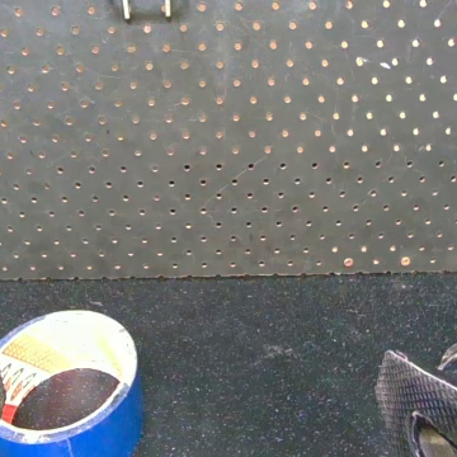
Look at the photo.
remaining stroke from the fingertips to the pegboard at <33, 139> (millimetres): 253
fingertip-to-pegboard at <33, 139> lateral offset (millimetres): left: 131
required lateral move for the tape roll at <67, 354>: left
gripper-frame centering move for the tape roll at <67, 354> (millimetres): left: 88, then down: 138
